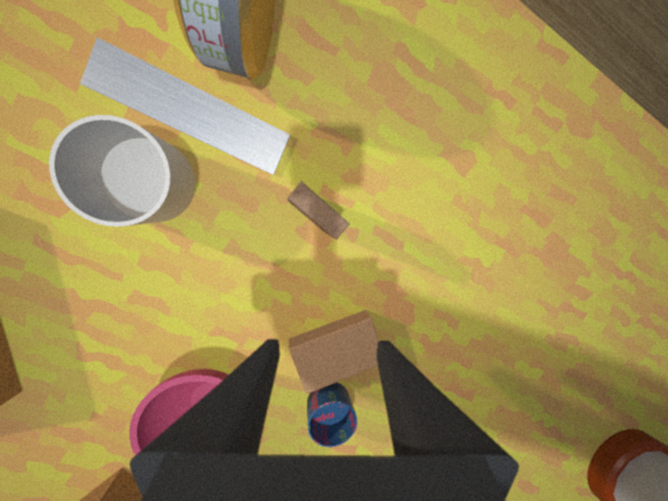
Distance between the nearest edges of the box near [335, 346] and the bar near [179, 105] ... 13 cm
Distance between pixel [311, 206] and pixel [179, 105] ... 12 cm
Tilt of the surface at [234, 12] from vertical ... 44 deg
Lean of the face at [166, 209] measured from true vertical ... 1 deg
